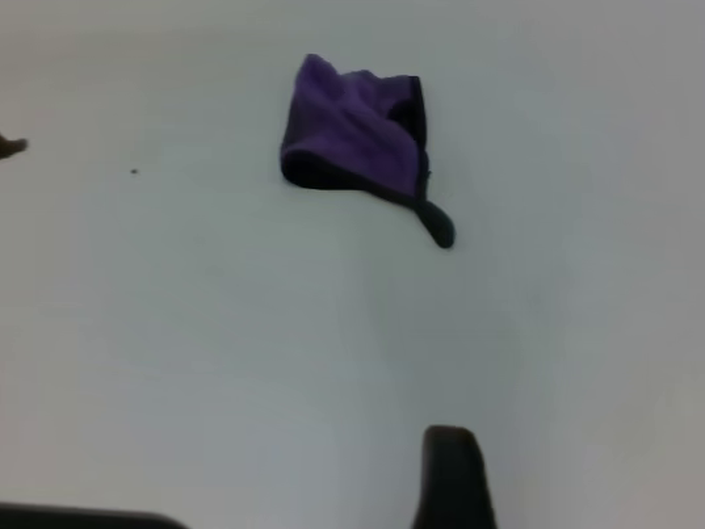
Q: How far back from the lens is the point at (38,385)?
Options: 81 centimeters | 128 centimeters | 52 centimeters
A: 52 centimeters
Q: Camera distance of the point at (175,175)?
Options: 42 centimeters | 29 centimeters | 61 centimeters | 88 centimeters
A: 61 centimeters
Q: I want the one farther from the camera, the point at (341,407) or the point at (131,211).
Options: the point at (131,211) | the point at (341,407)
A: the point at (131,211)
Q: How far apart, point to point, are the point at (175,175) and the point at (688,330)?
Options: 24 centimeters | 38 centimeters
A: 38 centimeters
